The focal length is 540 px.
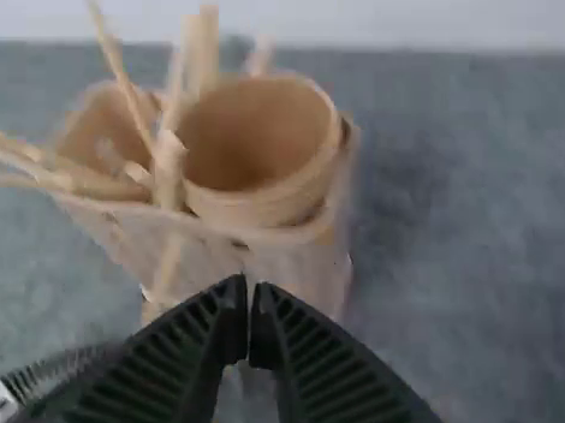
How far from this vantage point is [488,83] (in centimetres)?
43.9

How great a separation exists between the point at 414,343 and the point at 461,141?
0.528ft

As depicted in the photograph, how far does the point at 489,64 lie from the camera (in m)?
0.448

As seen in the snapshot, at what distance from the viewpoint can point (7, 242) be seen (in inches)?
18.57

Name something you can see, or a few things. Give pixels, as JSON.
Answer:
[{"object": "basket", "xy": [253, 242]}, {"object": "cups", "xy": [253, 146]}]

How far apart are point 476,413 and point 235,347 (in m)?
0.255

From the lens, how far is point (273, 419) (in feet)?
1.116

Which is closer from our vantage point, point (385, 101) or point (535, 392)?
point (535, 392)

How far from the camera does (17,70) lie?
0.598 metres

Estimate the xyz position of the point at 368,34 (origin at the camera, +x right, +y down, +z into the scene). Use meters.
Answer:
(0.082, -0.170, 0.516)

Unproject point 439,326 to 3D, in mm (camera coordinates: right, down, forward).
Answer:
(99, 72, 353)

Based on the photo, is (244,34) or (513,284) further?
(244,34)

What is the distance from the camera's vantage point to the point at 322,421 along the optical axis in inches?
3.40

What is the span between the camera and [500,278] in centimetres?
36.2

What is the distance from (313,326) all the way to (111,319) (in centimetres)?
33.5

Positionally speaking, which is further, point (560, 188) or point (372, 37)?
point (372, 37)

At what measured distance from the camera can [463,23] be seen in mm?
490
